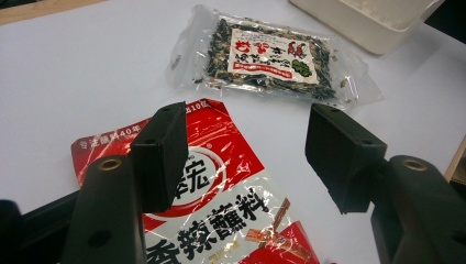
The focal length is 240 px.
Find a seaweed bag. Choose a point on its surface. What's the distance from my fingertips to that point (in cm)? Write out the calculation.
Where the fingertips would meet: at (243, 122), depth: about 10.8 cm
Seaweed bag: at (236, 53), depth: about 32.1 cm
Forward = object depth - fingertip depth = 32.1 - 10.8 = 21.3 cm
Right of the fingertips: about 0.1 cm
Down from the fingertips: about -10.2 cm
Straight-line distance = sqrt(forward^2 + right^2 + down^2) = sqrt(21.3^2 + 0.1^2 + (-10.2)^2) = 23.6 cm
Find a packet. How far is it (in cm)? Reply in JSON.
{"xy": [230, 222], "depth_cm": 20.4}
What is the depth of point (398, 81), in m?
0.369
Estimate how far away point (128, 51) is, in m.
0.315
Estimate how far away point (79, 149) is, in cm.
20.7
